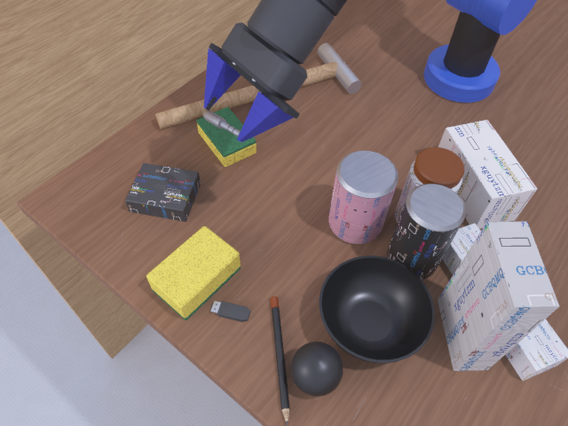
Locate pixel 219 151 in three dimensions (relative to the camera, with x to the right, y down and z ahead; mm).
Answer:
(-93, -89, 713)

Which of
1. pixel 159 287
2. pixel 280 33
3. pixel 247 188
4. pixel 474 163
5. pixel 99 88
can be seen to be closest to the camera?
pixel 280 33

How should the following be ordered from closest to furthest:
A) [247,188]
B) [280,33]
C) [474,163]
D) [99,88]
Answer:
[280,33] < [474,163] < [247,188] < [99,88]

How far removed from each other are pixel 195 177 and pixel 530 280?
43.5 centimetres

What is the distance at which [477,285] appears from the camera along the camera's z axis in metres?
0.493

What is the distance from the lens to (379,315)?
595mm

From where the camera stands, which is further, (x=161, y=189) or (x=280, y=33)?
(x=161, y=189)

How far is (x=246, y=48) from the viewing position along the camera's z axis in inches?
19.25

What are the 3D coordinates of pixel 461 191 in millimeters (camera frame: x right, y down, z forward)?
(246, -30, 679)

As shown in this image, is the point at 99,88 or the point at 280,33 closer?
the point at 280,33

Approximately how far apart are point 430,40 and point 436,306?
0.544 metres

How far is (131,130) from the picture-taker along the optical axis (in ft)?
2.526

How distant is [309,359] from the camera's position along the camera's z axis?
1.674ft

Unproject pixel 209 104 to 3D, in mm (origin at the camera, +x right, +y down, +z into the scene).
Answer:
(-80, -118, 534)

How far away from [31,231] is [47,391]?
0.720 m

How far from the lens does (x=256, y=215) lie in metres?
0.682

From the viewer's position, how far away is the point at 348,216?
1.998 feet

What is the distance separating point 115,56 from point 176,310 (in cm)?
54.1

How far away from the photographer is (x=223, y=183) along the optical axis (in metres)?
0.713

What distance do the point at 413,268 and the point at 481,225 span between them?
13.9cm

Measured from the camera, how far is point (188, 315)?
58.6 centimetres

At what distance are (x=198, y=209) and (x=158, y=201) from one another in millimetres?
57
